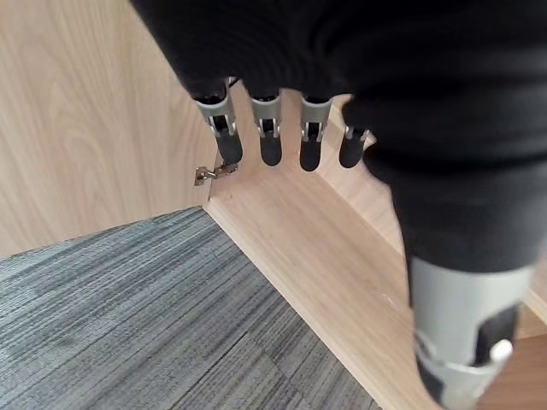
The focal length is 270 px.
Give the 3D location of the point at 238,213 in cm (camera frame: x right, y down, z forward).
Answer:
(-8.2, -1.5, 54.0)

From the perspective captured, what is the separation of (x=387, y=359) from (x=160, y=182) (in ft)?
1.594

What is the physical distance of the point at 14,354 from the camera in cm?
35.0

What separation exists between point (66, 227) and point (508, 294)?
0.493 m

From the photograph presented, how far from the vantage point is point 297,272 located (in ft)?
1.653

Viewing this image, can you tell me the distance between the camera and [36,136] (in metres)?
0.273

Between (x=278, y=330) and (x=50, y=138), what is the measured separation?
0.418 m

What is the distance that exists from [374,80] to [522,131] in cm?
2.8

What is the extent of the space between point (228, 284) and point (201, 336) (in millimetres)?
102

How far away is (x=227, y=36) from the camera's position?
0.068 m

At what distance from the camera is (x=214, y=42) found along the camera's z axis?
70mm

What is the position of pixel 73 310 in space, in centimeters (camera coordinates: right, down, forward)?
(-30.9, 13.5, 40.2)

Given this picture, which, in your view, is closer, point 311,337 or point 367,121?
point 367,121

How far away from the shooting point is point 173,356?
0.406 metres

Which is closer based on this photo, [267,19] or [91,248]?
[267,19]

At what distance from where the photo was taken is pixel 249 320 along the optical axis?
1.543ft

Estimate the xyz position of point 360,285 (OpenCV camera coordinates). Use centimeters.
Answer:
(16.0, 12.9, 53.0)

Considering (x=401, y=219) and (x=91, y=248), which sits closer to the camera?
(x=401, y=219)

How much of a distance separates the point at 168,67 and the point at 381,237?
533 millimetres

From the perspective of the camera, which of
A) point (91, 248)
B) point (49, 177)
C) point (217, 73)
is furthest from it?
point (91, 248)

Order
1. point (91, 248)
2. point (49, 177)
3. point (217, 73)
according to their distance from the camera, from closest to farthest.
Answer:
point (217, 73), point (49, 177), point (91, 248)

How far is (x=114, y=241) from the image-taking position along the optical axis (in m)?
0.479

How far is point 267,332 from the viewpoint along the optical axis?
1.538 feet
